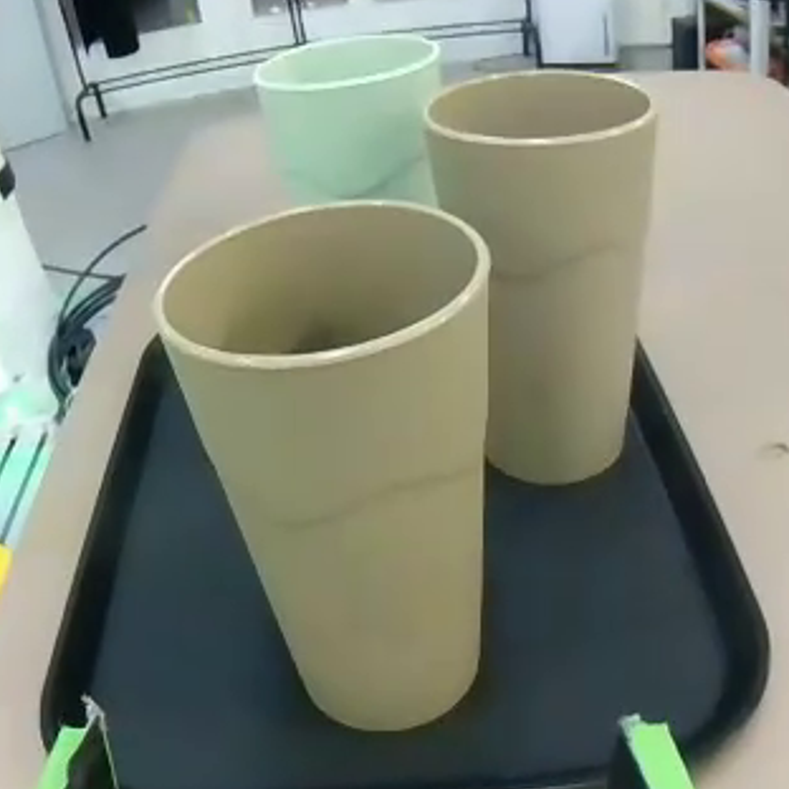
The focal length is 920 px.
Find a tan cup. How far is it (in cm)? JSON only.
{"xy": [304, 292], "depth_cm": 26.8}
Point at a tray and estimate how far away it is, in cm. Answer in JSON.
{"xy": [620, 608], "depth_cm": 32.8}
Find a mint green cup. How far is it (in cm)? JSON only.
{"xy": [345, 102], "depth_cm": 36.3}
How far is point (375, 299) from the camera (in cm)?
26.9
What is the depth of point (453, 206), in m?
0.312
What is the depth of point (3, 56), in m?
3.653
